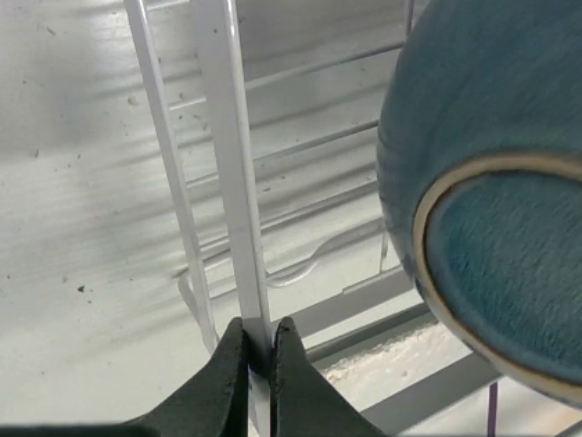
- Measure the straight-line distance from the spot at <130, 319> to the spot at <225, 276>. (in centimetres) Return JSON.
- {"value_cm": 4.6}
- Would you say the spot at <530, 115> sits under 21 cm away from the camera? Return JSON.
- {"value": true}
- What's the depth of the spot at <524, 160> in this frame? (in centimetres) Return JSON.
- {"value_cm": 11.9}
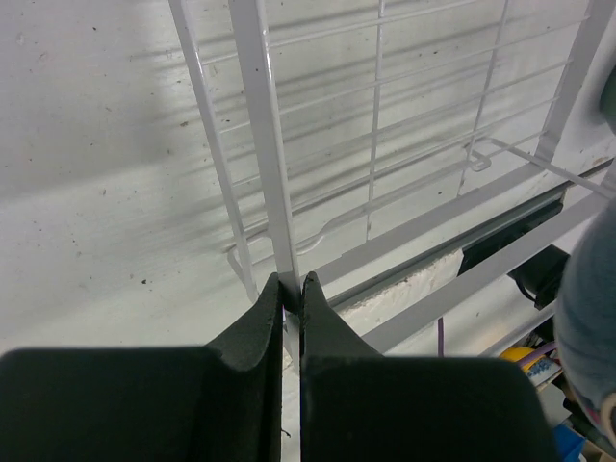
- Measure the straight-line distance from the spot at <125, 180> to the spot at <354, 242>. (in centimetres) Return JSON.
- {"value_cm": 18.3}
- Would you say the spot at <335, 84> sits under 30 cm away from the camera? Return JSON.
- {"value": true}
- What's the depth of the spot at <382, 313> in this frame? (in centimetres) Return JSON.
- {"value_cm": 39.4}
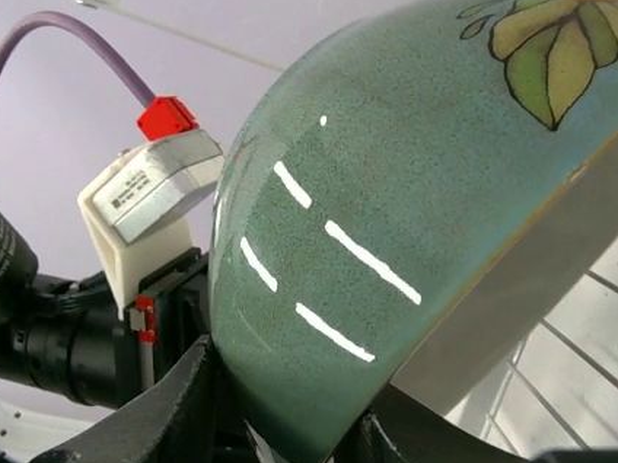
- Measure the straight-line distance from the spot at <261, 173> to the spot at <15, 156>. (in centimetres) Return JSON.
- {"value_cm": 68.6}
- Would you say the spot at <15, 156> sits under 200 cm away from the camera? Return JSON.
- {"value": true}
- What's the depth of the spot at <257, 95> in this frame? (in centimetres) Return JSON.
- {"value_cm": 69.0}
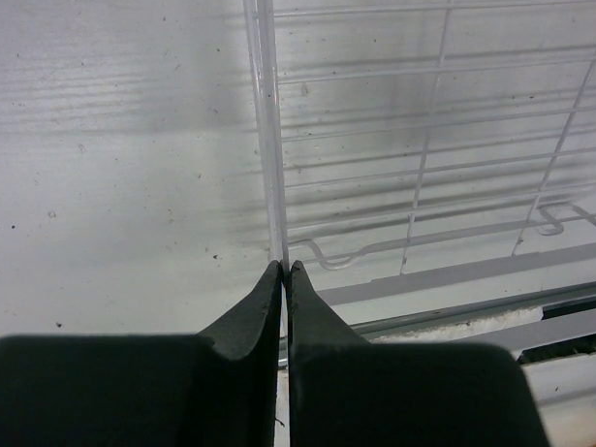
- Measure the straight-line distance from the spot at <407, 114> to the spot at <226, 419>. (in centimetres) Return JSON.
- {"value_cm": 21.1}
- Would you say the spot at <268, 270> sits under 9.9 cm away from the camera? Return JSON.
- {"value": false}
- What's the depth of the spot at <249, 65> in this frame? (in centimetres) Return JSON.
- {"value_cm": 19.2}
